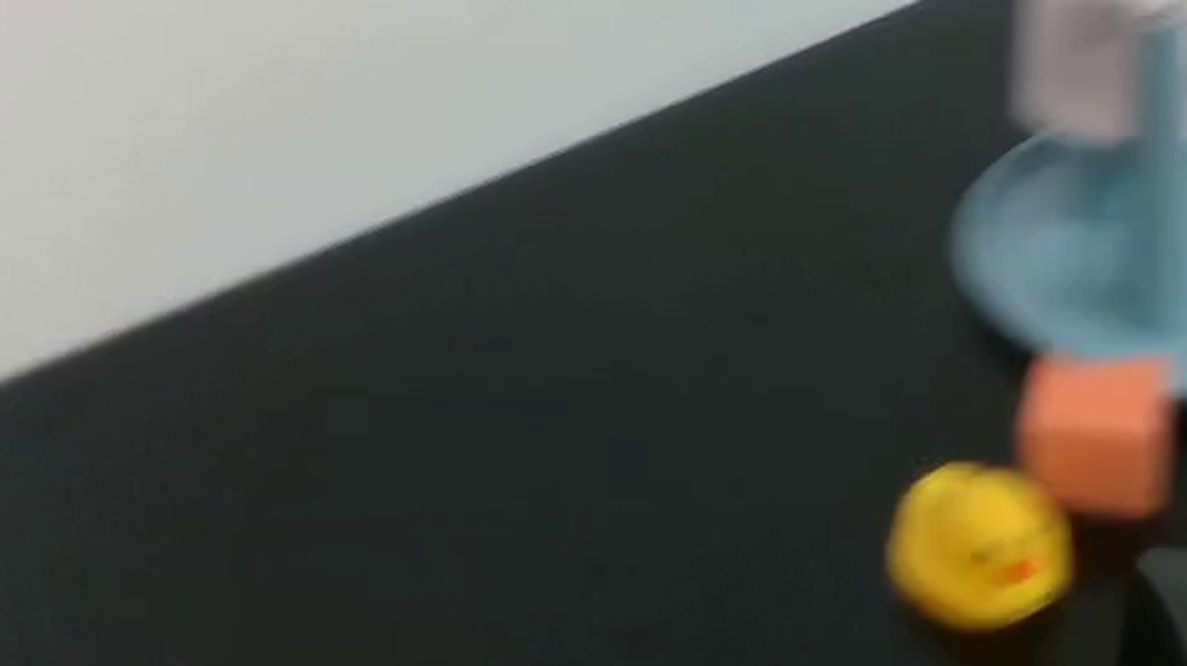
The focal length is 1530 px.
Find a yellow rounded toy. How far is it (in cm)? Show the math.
Pixel: (982, 556)
Endpoints: (979, 466), (979, 629)
Size in the image = 629 - 466 = 163 px
Real size ≈ 4.7 cm
Distance = focal length · real size / size in the image = 1530 · 4.7 / 163 = 44.1 cm
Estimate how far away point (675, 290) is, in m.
0.58
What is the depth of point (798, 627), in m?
0.44
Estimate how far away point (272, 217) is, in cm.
61.6
